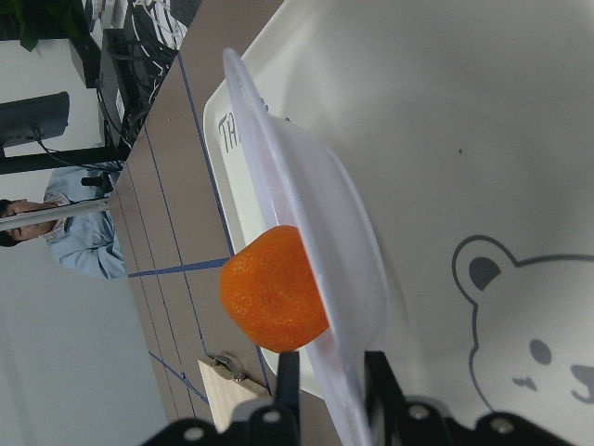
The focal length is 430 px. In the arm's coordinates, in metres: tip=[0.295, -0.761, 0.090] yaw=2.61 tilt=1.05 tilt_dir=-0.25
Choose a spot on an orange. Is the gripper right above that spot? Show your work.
Orange: at (266, 283)
Spot straight below the gripper: (473, 317)
Offset right in the image ≈ -0.038 m
Offset up in the image ≈ 0.027 m
Image right, in the arm's axes = (cos(yaw), sin(yaw)) = (cos(2.61), sin(2.61)) = (-0.862, 0.507)
Image up, in the arm's axes = (-sin(yaw), cos(yaw)) = (-0.507, -0.862)
Move = offset right × image right + offset up × image up = -0.038 × (-0.862, 0.507) + 0.027 × (-0.507, -0.862) = (0.019, -0.043) m
Goal = tip + move = (0.295, -0.761) + (0.019, -0.043) = (0.314, -0.804) m
Length of the move = √(0.019² + (-0.043)²) = 0.047 m
Lined up (within 0.02 m)? 0.047 ≥ 0.02, so no
